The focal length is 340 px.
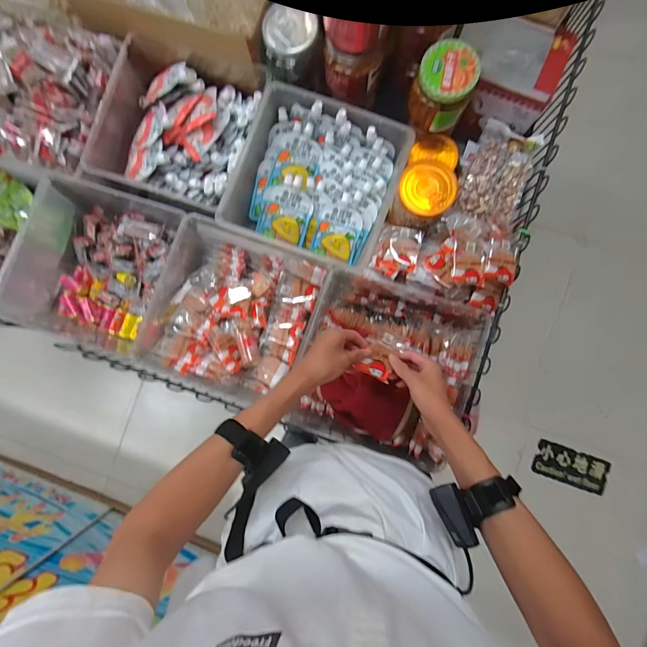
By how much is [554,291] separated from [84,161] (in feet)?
5.26

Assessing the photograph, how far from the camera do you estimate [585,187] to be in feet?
6.63

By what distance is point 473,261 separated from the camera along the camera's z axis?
58.1cm

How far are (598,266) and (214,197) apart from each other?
1502 millimetres

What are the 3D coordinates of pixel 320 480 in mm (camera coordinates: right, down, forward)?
(-4, 200, 429)

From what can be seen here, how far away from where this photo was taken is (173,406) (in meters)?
1.56

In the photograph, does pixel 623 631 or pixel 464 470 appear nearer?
pixel 464 470

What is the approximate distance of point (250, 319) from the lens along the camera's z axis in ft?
2.23

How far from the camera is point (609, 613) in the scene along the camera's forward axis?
1.15 meters

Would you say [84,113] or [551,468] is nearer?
[84,113]

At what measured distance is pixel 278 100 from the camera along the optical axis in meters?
0.66

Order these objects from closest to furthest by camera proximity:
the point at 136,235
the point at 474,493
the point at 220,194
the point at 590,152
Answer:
the point at 474,493 < the point at 220,194 < the point at 136,235 < the point at 590,152

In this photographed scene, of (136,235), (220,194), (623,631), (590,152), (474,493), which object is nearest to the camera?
(474,493)

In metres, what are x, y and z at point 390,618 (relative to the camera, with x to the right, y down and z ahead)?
(0.047, 0.209, 0.239)

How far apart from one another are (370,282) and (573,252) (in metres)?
1.23

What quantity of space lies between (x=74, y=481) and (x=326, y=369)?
1627 mm

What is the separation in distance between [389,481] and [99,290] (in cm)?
73.1

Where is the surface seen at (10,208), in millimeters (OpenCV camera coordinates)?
(-669, -246, 720)

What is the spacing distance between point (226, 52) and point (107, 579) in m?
0.85

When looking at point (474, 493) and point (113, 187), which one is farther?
point (113, 187)

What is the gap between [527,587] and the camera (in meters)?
0.35

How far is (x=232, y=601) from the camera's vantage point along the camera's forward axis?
0.28 meters

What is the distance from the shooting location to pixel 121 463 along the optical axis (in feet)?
4.81
